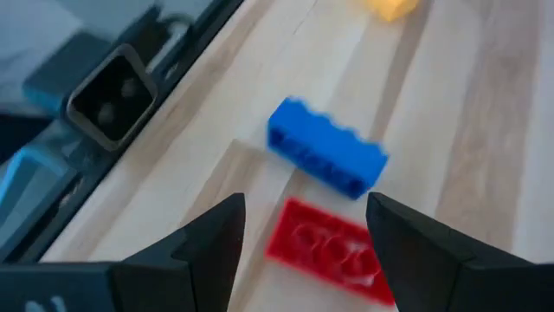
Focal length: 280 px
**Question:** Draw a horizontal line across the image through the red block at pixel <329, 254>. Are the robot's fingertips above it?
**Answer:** yes

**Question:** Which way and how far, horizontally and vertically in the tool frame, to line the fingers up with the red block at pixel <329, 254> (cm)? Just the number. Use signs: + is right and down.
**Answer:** 1.3, 3.6

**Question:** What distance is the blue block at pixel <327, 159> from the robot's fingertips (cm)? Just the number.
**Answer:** 4.2

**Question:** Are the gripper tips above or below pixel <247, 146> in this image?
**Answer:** below

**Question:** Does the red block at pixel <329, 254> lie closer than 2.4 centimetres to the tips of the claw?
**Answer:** no

